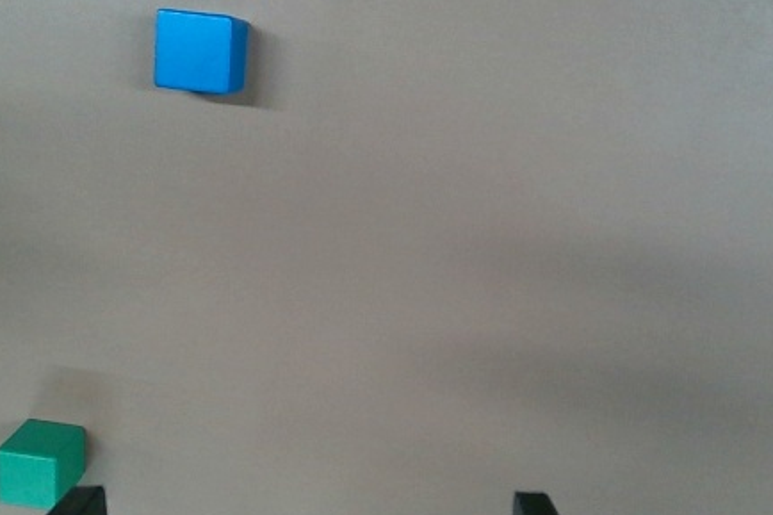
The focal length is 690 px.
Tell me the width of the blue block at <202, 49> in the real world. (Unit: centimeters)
about 5.9 centimeters
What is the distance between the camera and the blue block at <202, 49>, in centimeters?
about 43.9 centimeters
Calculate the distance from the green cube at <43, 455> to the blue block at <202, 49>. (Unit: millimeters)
about 336 millimeters
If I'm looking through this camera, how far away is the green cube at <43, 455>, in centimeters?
about 53.5 centimeters
